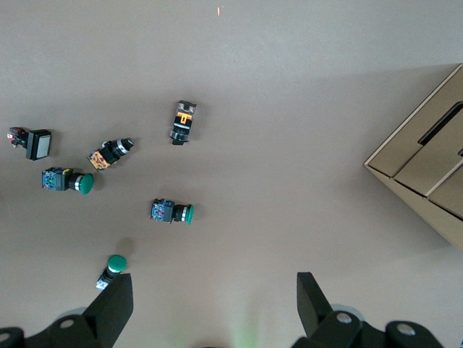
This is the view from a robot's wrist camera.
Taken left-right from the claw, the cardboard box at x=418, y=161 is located 30.7 cm to the right.
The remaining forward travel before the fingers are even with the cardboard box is 28.0 cm.
